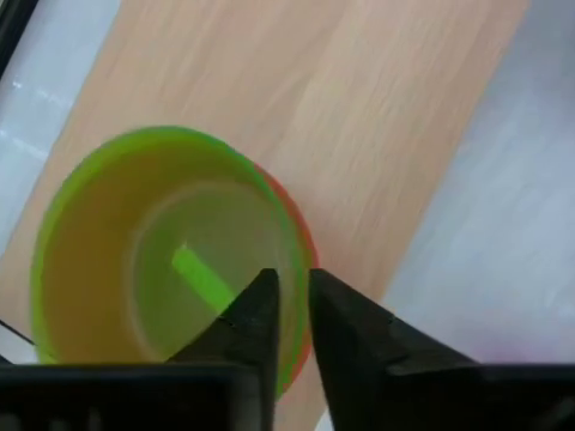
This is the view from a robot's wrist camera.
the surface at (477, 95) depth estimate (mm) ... 182
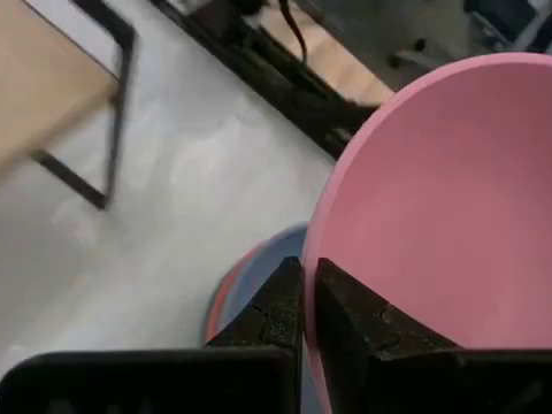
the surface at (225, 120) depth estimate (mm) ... 395
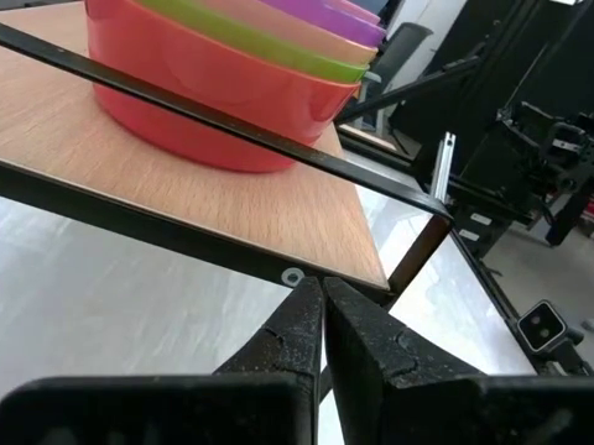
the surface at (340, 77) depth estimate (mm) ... 149
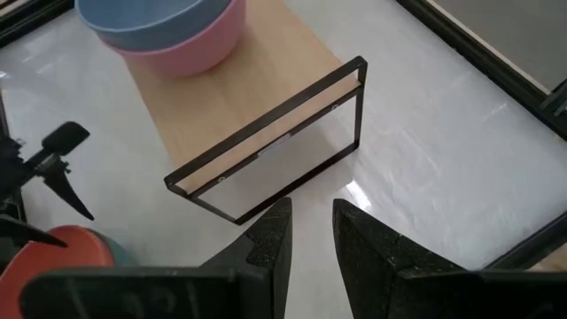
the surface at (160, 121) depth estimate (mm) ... 293
